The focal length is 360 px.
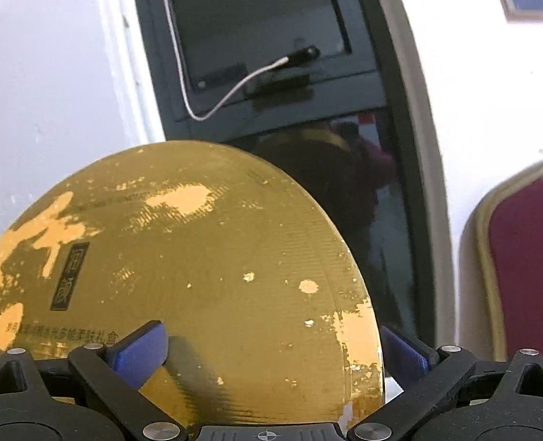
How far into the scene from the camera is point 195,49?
689 millimetres

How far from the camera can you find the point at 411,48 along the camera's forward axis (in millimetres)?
506

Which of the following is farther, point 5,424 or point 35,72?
point 35,72

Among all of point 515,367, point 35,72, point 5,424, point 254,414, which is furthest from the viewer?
point 35,72

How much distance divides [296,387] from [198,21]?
0.755 m

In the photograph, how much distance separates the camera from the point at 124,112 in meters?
0.647

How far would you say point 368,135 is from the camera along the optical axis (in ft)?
2.182

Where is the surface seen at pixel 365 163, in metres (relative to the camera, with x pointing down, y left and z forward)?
(-0.112, -0.181, 0.681)

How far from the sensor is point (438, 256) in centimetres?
58.5

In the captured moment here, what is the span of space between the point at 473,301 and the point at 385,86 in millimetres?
421

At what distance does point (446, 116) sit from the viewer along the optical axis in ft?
1.687

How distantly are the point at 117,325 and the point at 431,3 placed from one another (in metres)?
0.602

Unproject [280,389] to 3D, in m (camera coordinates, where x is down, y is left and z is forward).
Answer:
(0.055, -0.003, 0.110)

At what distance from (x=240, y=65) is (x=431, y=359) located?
692 millimetres

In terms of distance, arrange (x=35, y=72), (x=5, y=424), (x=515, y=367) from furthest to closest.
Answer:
(x=35, y=72), (x=515, y=367), (x=5, y=424)

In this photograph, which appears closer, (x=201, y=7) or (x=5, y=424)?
(x=5, y=424)

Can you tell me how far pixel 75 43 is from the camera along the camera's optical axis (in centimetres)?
61.4

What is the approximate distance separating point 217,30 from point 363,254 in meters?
0.555

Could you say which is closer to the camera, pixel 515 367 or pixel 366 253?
pixel 515 367

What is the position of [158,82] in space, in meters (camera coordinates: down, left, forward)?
(-0.305, 0.245, 0.724)

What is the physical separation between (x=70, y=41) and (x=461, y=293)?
915mm

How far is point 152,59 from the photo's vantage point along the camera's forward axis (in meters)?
0.713

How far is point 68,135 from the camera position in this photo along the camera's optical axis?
66.5 centimetres
